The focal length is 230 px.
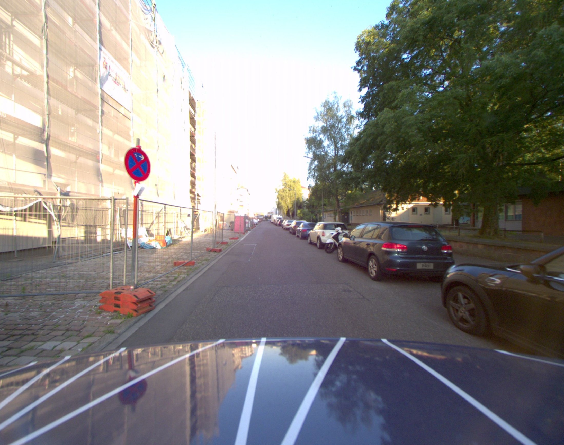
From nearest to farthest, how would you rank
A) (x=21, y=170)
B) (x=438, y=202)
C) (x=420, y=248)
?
(x=420, y=248)
(x=21, y=170)
(x=438, y=202)

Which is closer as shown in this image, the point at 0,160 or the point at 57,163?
the point at 0,160

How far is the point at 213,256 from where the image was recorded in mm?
10621

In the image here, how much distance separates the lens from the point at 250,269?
7902 mm

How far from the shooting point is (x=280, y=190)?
74.5 m

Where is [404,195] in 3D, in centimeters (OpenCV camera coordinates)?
(652, -143, 1313)

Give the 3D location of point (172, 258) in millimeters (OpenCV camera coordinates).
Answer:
(-4769, 1557, 9802)

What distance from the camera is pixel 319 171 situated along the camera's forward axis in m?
26.0

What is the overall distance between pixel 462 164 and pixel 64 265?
1360 cm

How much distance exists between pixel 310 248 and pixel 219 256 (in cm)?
527

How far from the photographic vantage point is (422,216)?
103ft

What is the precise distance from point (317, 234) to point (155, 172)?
11418 millimetres

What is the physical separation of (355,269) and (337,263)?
1.09 m

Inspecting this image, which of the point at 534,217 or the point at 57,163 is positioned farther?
the point at 534,217

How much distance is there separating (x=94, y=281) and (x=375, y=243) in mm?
7513

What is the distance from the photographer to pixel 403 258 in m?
5.42

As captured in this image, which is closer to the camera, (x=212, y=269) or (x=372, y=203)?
(x=212, y=269)

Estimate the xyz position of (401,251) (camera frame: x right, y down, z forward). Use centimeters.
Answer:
(262, 64, 541)

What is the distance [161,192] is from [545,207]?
28260mm

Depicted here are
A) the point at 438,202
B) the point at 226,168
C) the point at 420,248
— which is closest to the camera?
the point at 420,248

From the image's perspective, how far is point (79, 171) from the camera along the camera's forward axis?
10.4 m

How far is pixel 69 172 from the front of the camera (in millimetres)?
8202

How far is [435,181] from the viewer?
44.4 ft
